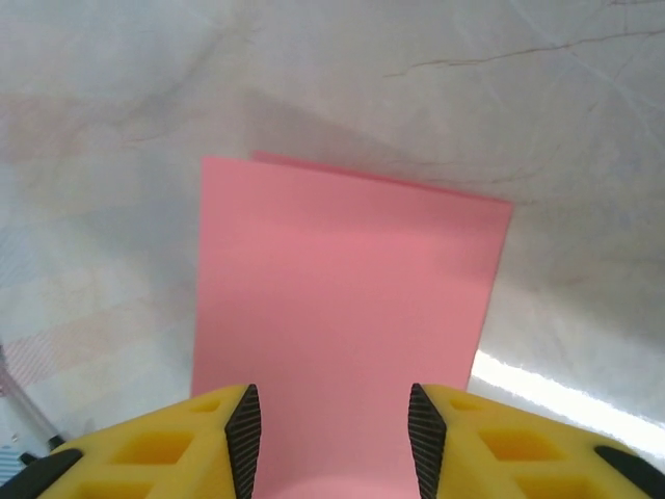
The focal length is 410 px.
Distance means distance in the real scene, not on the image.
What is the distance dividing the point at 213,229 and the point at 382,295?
9.2 centimetres

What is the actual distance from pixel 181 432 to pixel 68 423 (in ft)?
1.540

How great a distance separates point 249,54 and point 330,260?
0.271 feet

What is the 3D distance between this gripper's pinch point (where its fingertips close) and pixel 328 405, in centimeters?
8.6

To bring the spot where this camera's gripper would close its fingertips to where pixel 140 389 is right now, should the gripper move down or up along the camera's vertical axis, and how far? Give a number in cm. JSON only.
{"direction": "down", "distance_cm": 6.4}

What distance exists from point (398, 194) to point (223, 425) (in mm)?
85

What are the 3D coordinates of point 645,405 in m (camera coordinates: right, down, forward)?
(0.080, 0.039, 0.101)

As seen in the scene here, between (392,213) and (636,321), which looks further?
(392,213)

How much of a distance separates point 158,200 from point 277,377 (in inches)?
4.38

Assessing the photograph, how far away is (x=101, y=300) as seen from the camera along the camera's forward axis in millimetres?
295

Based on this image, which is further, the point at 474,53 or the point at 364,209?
the point at 364,209

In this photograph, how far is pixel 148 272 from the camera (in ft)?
0.793

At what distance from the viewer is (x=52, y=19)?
0.236 m

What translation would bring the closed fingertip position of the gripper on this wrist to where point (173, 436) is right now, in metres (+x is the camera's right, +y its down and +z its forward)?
(-0.029, -0.003, -0.022)

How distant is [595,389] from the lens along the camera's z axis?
0.352 ft

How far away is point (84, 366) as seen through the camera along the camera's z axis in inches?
13.92

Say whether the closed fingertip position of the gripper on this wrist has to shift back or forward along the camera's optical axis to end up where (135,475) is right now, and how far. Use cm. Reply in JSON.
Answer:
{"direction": "back", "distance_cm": 3.5}

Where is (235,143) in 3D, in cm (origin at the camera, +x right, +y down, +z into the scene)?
(-3.8, -4.4, 16.8)

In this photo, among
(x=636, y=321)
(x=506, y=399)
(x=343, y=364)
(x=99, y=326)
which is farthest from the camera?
(x=99, y=326)

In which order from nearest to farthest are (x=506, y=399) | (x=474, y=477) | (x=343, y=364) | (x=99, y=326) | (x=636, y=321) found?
(x=474, y=477)
(x=636, y=321)
(x=506, y=399)
(x=343, y=364)
(x=99, y=326)

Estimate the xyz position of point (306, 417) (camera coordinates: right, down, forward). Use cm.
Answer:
(-1.0, 7.5, 18.4)

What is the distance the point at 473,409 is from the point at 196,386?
0.198 meters

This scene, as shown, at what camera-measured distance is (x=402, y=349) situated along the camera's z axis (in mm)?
143

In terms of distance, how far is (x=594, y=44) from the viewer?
90 mm

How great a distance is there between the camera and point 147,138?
207mm

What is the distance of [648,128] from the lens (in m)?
0.088

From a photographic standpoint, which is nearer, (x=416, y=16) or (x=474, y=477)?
(x=474, y=477)
